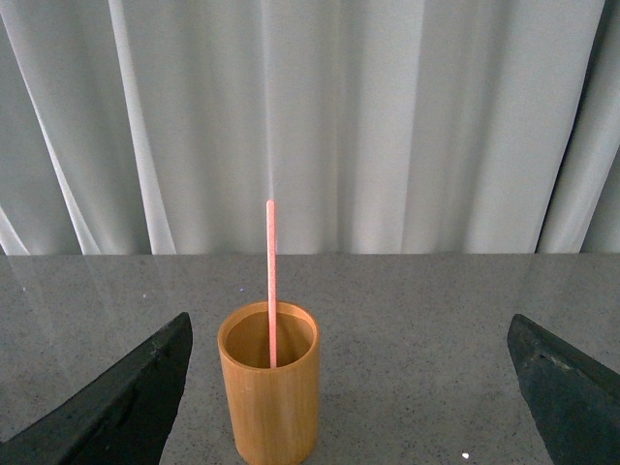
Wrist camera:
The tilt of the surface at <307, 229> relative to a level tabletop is 88 degrees.
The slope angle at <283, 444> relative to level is 90 degrees.
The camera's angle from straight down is 61 degrees.
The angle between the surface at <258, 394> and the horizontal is 89 degrees.
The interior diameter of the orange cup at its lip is 7 cm.
